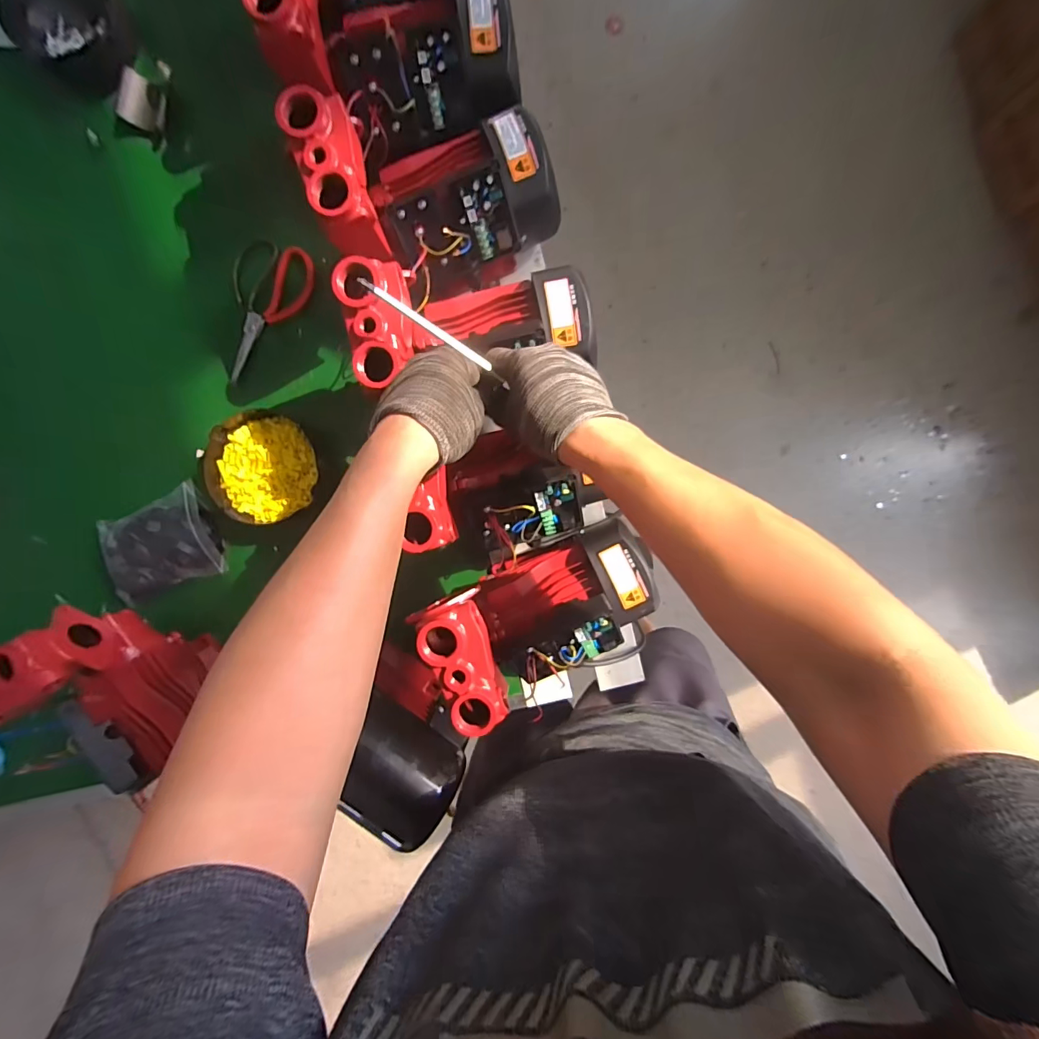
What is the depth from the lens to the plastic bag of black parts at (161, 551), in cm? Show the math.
Edges: (107, 574), (210, 524)
True size parallel to the image plane ≈ 15.2 cm
Size in the image = √((210 - 107)² + (574 - 524)²) = 114 px
Focal length ≈ 450 px
Depth = focal length · true size / size in the image = 450 · 15.2 / 114 = 60.0 cm
